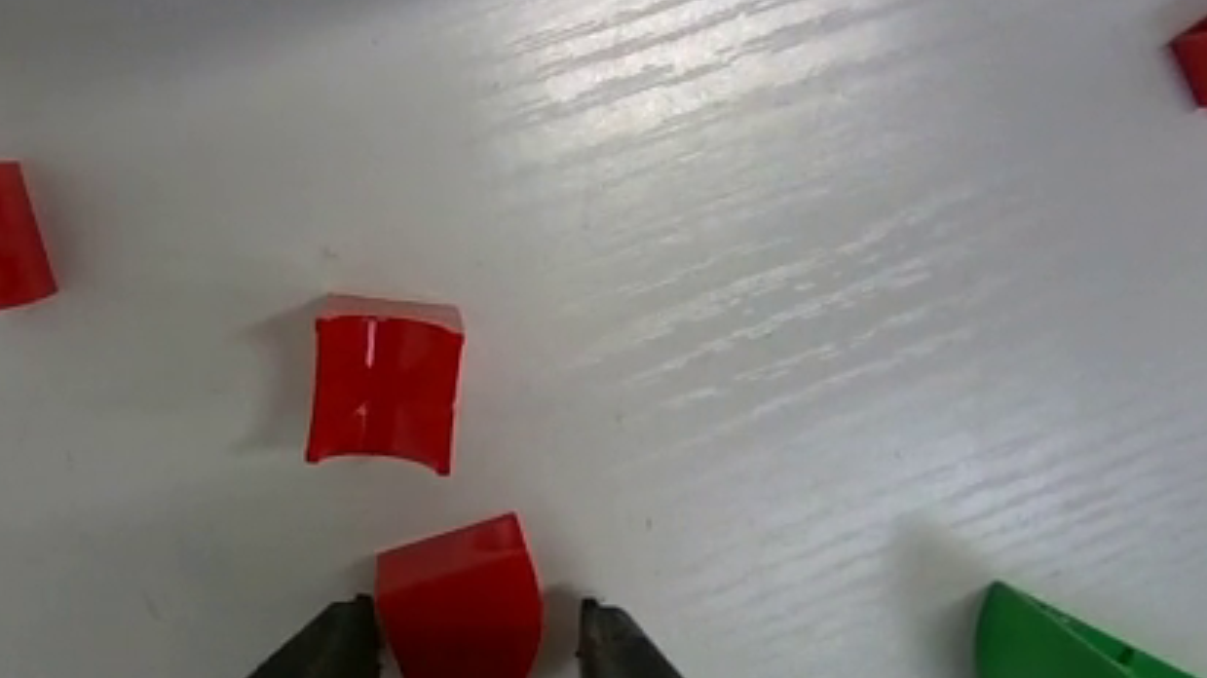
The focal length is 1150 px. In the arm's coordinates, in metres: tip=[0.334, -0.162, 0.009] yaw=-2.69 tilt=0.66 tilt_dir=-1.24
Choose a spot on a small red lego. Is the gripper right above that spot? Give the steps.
Small red lego: at (457, 653)
Spot straight below the gripper: (473, 628)
Gap right in the image: about -0.003 m
Gap up in the image: about -0.001 m
Image right, in the arm's axes = (cos(yaw), sin(yaw)) = (cos(-2.69), sin(-2.69)) = (-0.900, -0.436)
Image up, in the arm's axes = (-sin(yaw), cos(yaw)) = (0.436, -0.900)
Move = gap right * image right + gap up * image up = -0.003 * (-0.900, -0.436) + (-0.001) * (0.436, -0.900) = (0.002, 0.002) m
Target = tip + move = (0.334, -0.162) + (0.002, 0.002) = (0.336, -0.160) m
Distance to move = sqrt(0.002^2 + 0.002^2) = 0.003 m
Lined up (within 0.02 m)? 0.003 < 0.02, so yes
